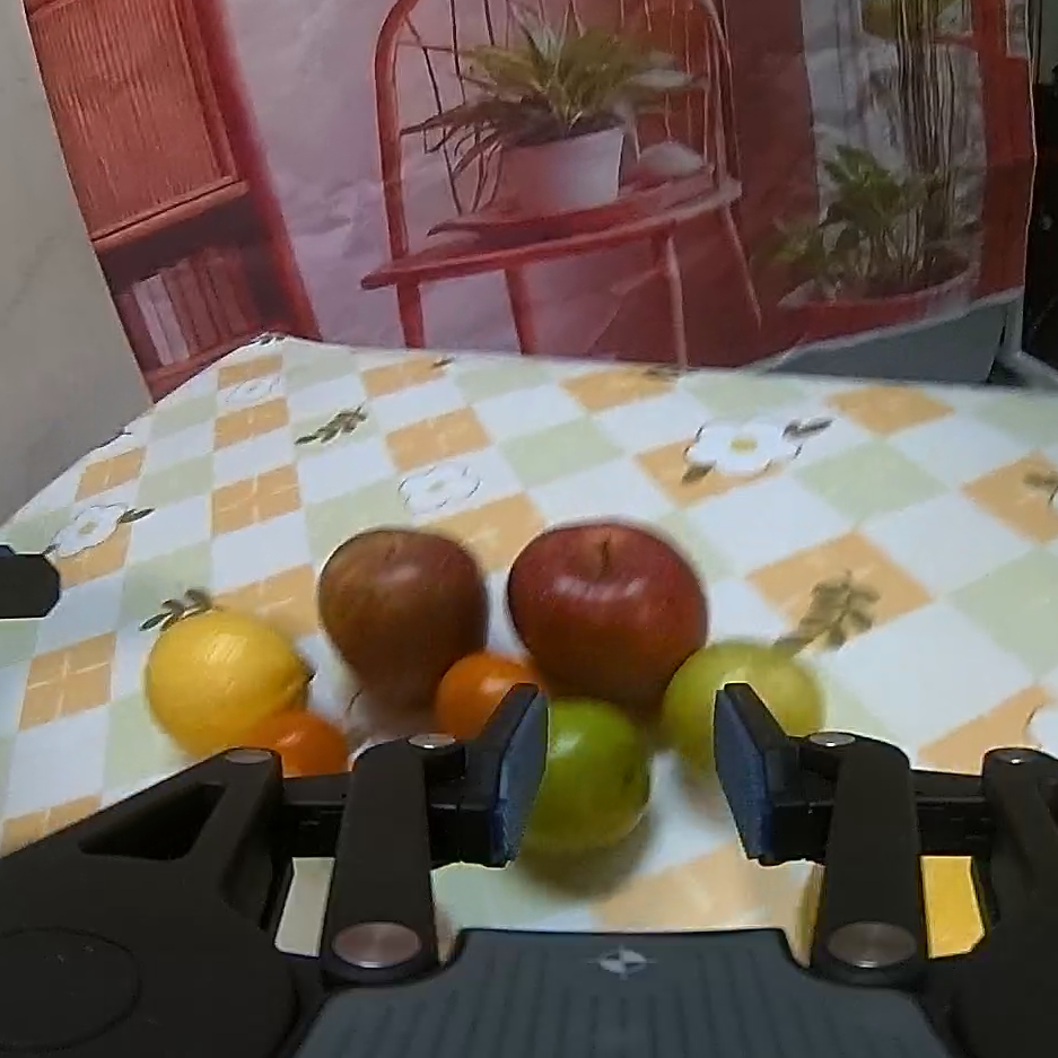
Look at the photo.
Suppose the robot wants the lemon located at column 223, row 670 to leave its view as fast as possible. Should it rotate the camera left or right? right
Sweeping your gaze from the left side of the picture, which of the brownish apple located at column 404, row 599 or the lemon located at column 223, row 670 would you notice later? the brownish apple
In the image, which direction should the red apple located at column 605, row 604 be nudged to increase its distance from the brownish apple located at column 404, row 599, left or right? right
